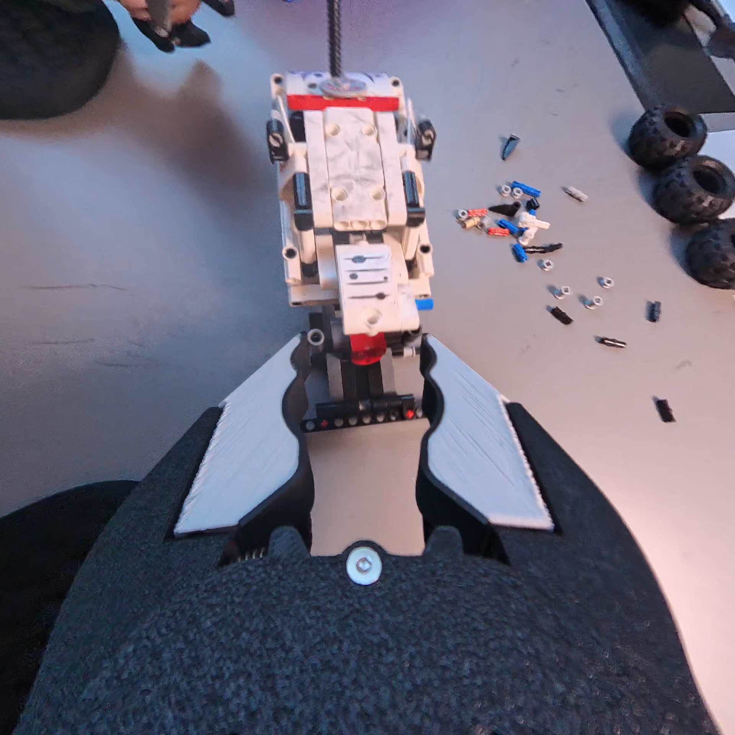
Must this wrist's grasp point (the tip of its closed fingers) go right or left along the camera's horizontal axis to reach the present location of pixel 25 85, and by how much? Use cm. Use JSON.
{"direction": "left", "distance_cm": 23.0}

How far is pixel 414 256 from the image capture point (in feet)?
0.47

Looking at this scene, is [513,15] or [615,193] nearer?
[615,193]

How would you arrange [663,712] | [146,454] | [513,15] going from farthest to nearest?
[513,15] → [146,454] → [663,712]

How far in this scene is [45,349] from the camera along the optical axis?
18.1cm

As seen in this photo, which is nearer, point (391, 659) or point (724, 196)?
point (391, 659)

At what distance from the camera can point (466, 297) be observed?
221mm

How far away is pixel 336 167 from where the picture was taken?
0.13m

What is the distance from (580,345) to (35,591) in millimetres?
329

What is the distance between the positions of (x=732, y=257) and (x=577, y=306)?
0.11m

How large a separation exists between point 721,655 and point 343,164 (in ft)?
1.08

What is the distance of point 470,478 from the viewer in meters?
0.07

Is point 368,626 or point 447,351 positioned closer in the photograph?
point 368,626

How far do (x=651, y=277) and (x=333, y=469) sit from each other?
283 millimetres

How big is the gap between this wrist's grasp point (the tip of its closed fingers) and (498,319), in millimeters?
115

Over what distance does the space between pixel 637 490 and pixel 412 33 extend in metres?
0.42

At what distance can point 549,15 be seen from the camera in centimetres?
32.0

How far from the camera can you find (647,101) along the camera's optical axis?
29.9cm

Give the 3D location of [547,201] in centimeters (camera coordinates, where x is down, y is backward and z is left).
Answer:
(-13.6, -25.3, -14.8)

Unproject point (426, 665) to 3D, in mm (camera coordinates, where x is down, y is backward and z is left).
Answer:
(40, -41, -8)

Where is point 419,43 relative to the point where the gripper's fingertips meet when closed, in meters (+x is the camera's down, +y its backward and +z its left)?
(-0.287, -0.135, -0.048)

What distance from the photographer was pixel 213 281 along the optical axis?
204 millimetres

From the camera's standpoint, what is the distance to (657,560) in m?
0.18

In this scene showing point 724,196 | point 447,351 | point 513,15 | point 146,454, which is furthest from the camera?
point 513,15

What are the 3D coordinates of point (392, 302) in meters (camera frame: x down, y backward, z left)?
(-0.026, -0.125, -0.010)

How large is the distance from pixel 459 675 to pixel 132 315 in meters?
0.23

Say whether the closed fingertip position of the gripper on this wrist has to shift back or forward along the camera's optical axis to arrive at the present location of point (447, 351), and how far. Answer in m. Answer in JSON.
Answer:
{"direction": "back", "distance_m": 0.033}
